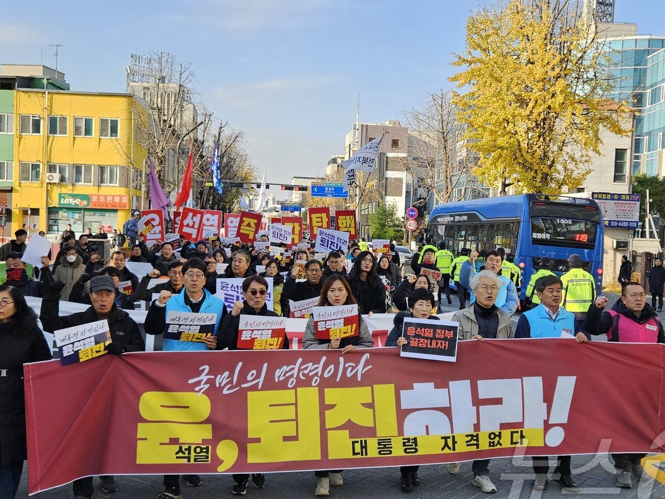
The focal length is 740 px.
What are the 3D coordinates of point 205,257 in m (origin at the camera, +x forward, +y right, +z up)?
(13.37, -2.31, -0.14)

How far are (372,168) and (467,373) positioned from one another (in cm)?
2180

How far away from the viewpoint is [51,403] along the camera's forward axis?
17.6ft

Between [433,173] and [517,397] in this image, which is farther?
[433,173]

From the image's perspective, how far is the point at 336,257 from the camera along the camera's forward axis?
37.2 feet

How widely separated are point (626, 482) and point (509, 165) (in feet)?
79.9

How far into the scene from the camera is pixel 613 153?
47406mm

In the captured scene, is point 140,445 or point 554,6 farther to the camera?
point 554,6

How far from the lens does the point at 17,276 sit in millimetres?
9516

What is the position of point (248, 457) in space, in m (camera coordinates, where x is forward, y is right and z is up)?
(5.81, -0.67, -1.65)

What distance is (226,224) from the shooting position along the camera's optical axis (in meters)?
25.4

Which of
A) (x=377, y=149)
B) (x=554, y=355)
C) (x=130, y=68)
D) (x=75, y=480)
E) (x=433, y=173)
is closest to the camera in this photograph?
(x=75, y=480)

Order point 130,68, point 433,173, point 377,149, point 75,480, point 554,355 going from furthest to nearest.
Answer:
1. point 130,68
2. point 433,173
3. point 377,149
4. point 554,355
5. point 75,480

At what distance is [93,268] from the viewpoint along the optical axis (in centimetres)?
1228

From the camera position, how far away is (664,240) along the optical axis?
194ft

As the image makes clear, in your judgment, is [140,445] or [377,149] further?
[377,149]

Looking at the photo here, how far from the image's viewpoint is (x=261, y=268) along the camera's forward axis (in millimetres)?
15614

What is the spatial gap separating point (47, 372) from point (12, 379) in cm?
24

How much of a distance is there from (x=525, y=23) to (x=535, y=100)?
3.36 metres

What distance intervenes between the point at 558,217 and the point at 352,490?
1798 centimetres

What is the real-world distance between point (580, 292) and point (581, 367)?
4748 mm

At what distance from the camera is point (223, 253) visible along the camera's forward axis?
47.0ft

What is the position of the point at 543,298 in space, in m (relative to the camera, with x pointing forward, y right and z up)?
(6.59, 1.86, -0.44)
